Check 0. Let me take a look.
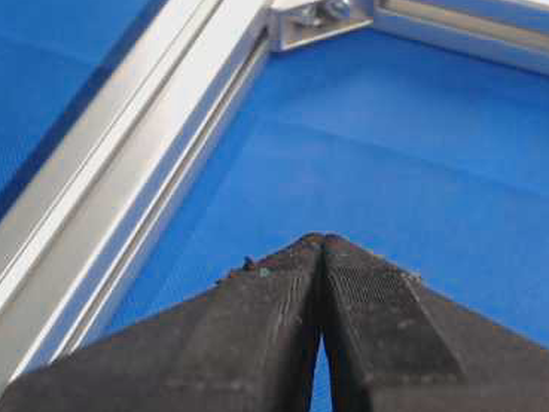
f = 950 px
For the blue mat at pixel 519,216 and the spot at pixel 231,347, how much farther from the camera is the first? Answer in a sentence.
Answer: The distance from the camera to the blue mat at pixel 519,216 minus the distance to the spot at pixel 231,347 comes out to 0.202 m.
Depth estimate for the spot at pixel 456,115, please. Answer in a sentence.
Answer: Along the camera's viewing axis, the spot at pixel 456,115 is 0.318 m out.
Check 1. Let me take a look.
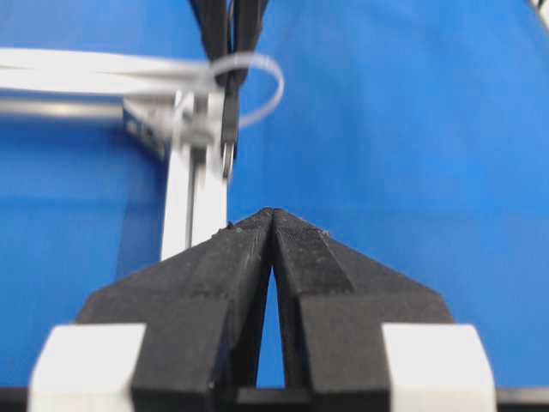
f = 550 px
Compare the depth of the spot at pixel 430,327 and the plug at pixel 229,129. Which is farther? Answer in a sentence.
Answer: Of the pair the spot at pixel 430,327 and the plug at pixel 229,129, the one farther out is the plug at pixel 229,129.
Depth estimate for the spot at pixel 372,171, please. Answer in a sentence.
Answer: The estimated depth of the spot at pixel 372,171 from the camera is 0.329 m.
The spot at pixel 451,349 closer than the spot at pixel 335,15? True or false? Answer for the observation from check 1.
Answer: True
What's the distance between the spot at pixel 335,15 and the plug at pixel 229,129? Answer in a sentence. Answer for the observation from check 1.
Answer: The vector from the spot at pixel 335,15 to the plug at pixel 229,129 has a length of 0.234 m.
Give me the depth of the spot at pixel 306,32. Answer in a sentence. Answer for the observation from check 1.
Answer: In camera coordinates, the spot at pixel 306,32 has a depth of 0.415 m.
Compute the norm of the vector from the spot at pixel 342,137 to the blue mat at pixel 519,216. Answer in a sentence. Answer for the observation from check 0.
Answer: The spot at pixel 342,137 and the blue mat at pixel 519,216 sit about 0.063 m from each other.
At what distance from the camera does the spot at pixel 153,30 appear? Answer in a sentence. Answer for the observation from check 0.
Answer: The camera depth at the spot at pixel 153,30 is 0.314 m.
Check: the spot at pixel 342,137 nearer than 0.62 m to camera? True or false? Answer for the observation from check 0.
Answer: True
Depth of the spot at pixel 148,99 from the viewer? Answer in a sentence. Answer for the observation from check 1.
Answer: The camera depth at the spot at pixel 148,99 is 0.312 m.
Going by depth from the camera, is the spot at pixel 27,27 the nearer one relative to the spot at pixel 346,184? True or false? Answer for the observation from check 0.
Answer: False
